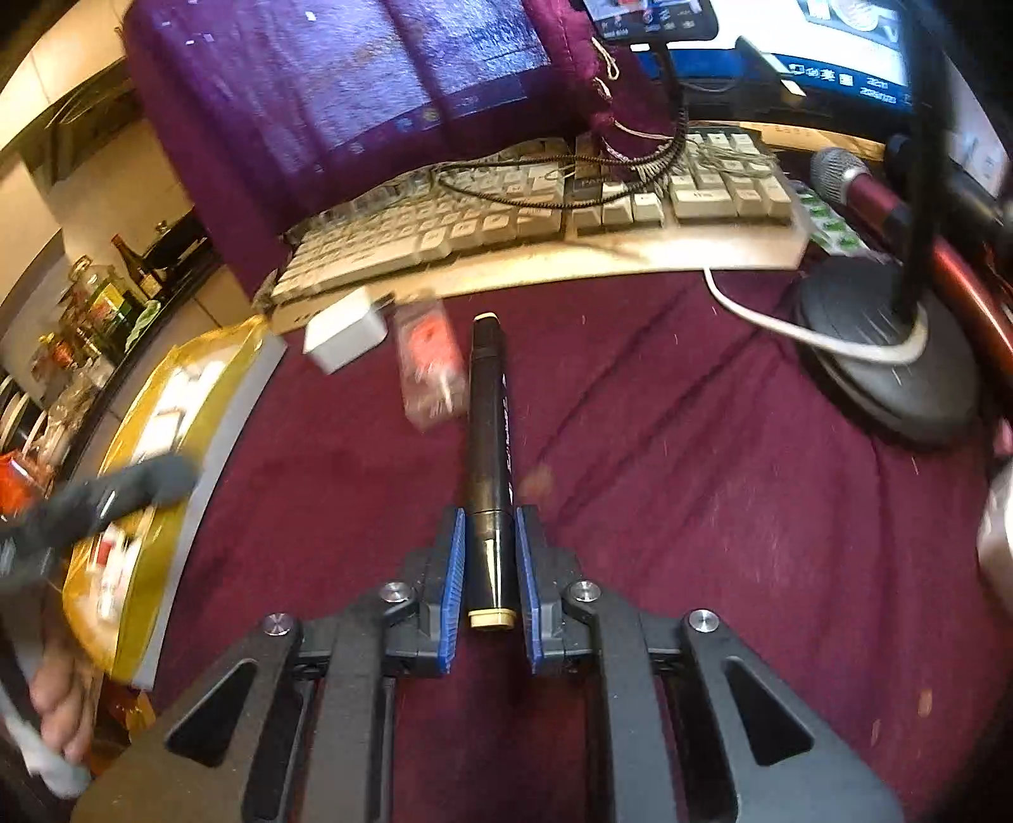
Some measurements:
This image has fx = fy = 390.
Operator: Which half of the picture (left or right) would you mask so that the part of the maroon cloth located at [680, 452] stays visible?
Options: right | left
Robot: left
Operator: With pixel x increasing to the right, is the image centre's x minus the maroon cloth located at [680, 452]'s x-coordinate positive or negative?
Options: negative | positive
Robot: negative
